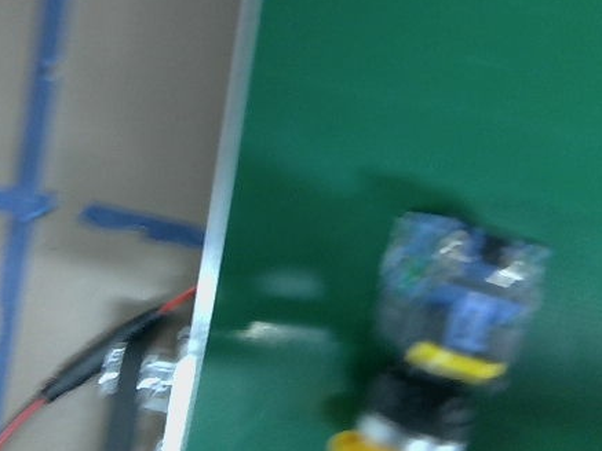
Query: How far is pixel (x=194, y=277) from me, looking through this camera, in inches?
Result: approximately 10.1 inches
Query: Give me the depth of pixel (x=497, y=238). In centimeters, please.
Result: approximately 18.5 centimeters
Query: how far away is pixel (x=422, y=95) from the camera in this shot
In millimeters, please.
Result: approximately 187 millimeters
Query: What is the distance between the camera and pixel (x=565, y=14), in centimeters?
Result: approximately 19.1 centimeters
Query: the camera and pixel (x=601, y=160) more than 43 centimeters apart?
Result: no
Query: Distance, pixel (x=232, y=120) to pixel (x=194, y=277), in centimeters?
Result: approximately 9.5 centimeters
